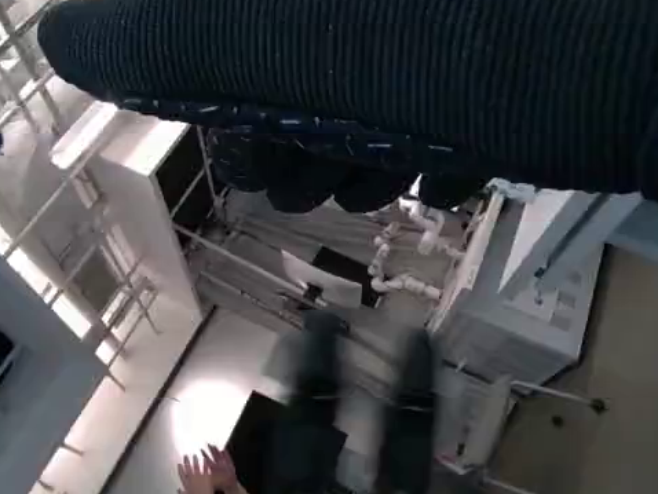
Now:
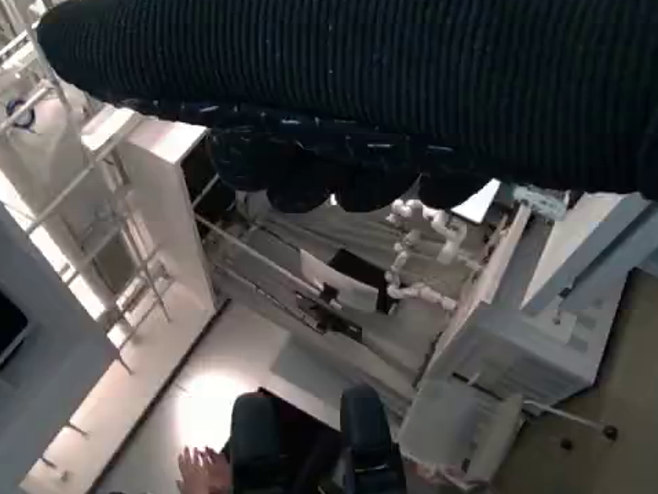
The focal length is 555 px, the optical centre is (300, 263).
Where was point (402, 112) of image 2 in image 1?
on the gripper
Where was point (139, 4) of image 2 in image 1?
on the gripper
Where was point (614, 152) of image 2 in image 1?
on the gripper
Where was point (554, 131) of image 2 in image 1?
on the gripper
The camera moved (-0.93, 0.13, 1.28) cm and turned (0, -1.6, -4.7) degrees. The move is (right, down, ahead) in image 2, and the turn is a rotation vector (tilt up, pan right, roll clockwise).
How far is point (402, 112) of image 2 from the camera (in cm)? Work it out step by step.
In image 1: it moves with the camera, so can't triangulate
Depth ≈ 7.2 cm
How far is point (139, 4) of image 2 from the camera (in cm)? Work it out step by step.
In image 1: it moves with the camera, so can't triangulate
Depth ≈ 8.1 cm
